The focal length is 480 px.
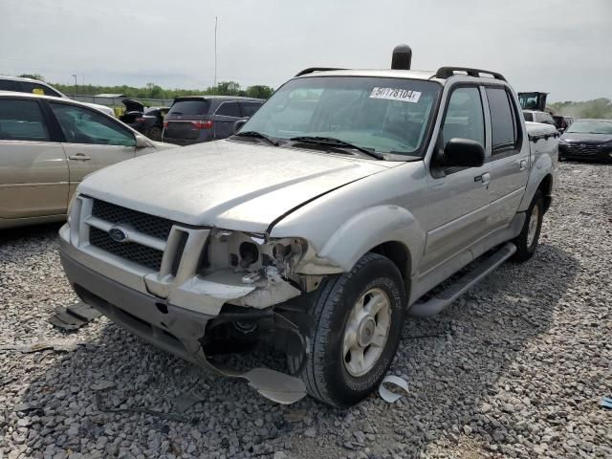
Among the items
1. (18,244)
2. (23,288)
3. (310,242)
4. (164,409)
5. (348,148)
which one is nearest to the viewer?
(310,242)

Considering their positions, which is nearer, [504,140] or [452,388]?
[452,388]

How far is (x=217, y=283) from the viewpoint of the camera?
2.18m

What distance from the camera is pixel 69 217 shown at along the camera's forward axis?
2877mm

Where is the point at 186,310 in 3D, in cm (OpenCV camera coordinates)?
(-54, 36, 218)

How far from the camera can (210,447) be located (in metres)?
2.40

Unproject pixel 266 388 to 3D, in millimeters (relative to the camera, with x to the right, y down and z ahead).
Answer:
(-191, 765, 2316)

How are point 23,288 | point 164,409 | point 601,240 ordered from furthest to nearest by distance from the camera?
point 601,240
point 23,288
point 164,409

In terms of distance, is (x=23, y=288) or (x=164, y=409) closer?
(x=164, y=409)

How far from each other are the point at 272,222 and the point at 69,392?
1623mm

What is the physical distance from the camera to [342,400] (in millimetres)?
2555

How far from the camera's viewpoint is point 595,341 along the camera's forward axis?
3.68m

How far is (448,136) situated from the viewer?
337cm

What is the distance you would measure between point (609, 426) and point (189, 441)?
2.32m

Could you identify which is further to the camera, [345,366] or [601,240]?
[601,240]

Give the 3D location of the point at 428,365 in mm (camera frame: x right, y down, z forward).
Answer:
(817, 906, 3207)

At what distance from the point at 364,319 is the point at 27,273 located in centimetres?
329

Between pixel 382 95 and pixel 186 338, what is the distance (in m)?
2.21

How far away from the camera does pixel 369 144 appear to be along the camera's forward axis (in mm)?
3225

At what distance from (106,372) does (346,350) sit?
149 cm

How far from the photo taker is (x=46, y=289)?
4012 mm

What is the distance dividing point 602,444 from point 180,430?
88.4 inches

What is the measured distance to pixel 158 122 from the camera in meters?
15.1
